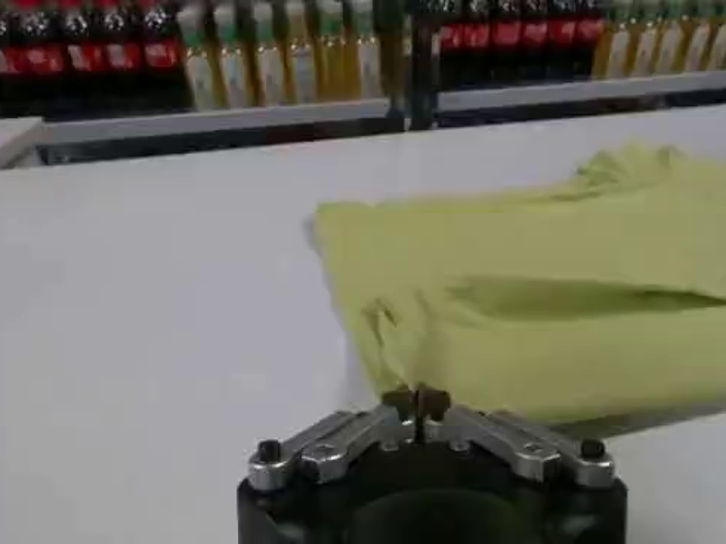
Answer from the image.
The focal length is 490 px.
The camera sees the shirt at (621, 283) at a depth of thirty centimetres.
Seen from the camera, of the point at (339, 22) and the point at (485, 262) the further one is the point at (339, 22).
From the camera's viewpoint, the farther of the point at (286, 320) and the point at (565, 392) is the point at (286, 320).
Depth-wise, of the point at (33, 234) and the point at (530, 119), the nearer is the point at (33, 234).
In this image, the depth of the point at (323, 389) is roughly twenty-six centimetres.
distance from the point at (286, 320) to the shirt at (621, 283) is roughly twenty-two centimetres
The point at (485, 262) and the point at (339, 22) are ninety centimetres apart.
